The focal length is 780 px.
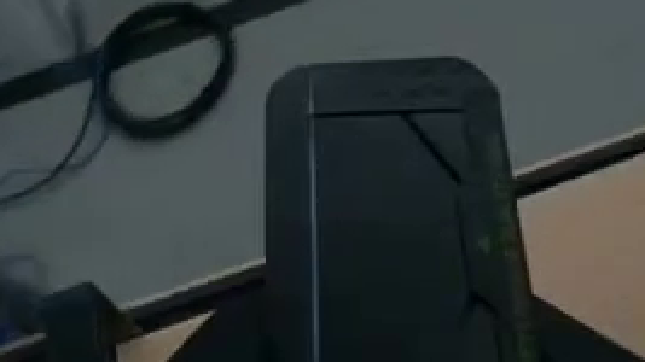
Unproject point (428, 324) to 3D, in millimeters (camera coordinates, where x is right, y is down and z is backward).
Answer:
(11, 15, -81)

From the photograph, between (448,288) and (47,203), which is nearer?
(448,288)

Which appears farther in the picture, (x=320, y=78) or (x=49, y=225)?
(x=49, y=225)

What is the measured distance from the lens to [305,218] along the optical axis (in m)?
0.09

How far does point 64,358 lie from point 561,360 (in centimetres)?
11.0

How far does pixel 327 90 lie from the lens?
94mm

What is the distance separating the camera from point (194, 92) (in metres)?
1.43

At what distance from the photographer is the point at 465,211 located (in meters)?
0.09

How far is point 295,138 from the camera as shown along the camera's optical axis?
9.3cm

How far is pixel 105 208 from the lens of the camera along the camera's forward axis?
1.33 m

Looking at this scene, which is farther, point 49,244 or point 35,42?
point 35,42

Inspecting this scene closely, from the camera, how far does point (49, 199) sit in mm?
1359

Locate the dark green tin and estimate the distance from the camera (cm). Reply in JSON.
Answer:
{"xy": [394, 285], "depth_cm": 8.3}

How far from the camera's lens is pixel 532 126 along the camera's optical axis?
4.270 ft

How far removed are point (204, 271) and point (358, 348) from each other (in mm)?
1186

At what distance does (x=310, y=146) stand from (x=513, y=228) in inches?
0.98

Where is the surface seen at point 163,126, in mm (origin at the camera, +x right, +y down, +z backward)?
(-283, -96, -1396)

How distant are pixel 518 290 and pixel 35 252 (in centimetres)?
132.5
